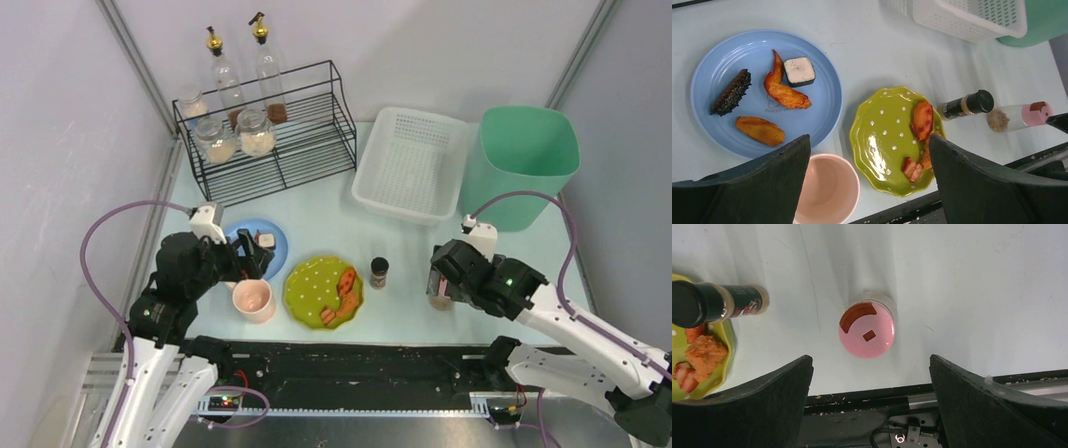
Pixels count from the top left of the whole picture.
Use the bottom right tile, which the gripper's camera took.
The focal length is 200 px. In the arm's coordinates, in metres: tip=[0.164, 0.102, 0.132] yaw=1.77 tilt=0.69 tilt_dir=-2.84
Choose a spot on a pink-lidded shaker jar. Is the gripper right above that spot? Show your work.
Pink-lidded shaker jar: at (867, 330)
Spot straight below the gripper: (873, 352)
Error right in the picture ≈ -0.004 m
Error up in the picture ≈ 0.018 m
Picture right, in the arm's axes = (cos(yaw), sin(yaw)) = (cos(1.77), sin(1.77)) = (-0.198, 0.980)
Picture up, in the arm's axes = (-sin(yaw), cos(yaw)) = (-0.980, -0.198)
Move = error right * picture right + error up * picture up = -0.004 * (-0.198, 0.980) + 0.018 * (-0.980, -0.198) = (-0.017, -0.007) m
Target = tip + move = (0.164, 0.102) + (-0.017, -0.007) = (0.147, 0.095) m
Length of the move = sqrt((-0.017)^2 + (-0.007)^2) = 0.018 m
Lined up (within 0.02 m)? 0.018 < 0.02, so yes
